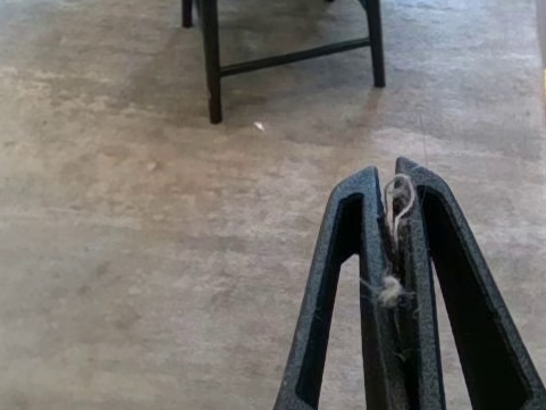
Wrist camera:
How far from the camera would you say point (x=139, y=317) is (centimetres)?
138.1 cm
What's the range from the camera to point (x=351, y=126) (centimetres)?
168.0 cm
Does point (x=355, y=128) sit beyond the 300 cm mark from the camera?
no
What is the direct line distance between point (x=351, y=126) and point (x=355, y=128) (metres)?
0.013 m
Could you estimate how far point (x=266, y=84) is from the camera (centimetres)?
178.9 cm
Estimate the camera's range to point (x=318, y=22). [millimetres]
1943 mm
